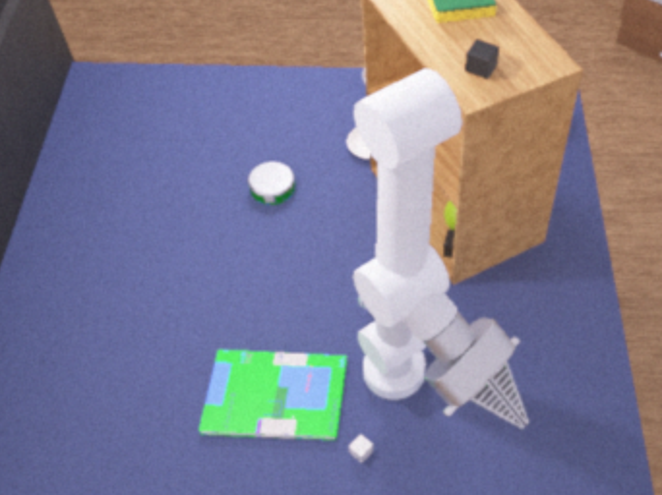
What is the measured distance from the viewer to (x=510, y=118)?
1197 mm

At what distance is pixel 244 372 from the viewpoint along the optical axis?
4.625 feet

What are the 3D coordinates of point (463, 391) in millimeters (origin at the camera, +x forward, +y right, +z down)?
(972, 158, 172)

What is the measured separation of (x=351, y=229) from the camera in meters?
1.586

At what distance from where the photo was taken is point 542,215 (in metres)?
1.458

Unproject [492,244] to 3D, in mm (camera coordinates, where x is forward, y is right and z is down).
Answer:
(1451, 288, -5)

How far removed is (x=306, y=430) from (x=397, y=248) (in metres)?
0.514

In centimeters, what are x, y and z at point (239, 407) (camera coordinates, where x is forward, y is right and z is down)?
(137.3, -13.9, 25.4)

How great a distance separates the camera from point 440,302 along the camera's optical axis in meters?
0.967

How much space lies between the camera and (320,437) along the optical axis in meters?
1.341

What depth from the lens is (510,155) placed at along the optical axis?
126.8cm

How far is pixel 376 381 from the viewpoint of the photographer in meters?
1.353

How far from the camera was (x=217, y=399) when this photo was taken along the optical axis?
4.544 feet

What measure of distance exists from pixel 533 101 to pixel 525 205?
0.855 ft
